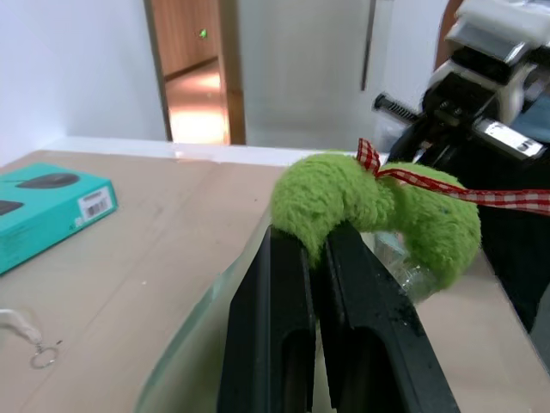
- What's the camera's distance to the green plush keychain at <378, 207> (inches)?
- 3.8 inches
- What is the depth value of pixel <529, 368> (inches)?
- 10.3 inches
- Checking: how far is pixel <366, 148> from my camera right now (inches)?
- 4.0 inches
